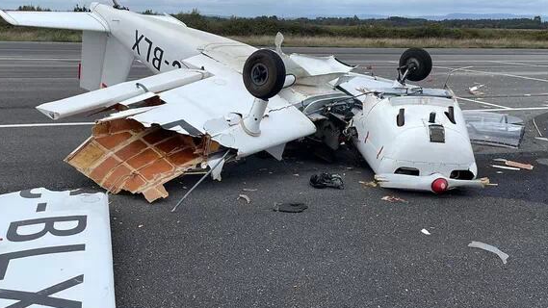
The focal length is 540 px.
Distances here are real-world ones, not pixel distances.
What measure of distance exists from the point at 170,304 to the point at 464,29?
53.8 m

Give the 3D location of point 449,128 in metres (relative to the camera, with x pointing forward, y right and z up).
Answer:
(6.07, 1.97, 0.29)

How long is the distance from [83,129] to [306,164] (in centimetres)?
384

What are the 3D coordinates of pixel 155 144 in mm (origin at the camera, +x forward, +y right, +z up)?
(6476, -1432, 110)

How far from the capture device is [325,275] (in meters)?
4.22

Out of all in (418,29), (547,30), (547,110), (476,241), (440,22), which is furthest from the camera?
(440,22)

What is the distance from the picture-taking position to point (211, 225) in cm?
508

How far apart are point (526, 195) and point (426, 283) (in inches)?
110

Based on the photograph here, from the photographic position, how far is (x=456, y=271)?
14.4ft

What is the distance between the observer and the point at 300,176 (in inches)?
264

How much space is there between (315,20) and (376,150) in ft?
213

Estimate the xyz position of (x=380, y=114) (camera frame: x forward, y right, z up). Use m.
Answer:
(6.52, 1.29, 0.48)

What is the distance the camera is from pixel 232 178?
21.3 ft

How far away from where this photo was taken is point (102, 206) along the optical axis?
479 cm

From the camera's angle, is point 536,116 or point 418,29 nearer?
point 536,116

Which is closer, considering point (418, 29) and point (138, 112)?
point (138, 112)

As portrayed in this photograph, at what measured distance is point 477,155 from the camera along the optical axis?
26.0 feet

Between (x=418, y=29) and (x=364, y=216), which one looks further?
(x=418, y=29)

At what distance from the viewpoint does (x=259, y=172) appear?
22.3 ft

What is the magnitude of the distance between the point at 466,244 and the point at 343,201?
4.63ft

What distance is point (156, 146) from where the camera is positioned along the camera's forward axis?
6445 mm

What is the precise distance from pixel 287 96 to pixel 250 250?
324 centimetres

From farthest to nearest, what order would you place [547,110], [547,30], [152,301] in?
1. [547,30]
2. [547,110]
3. [152,301]
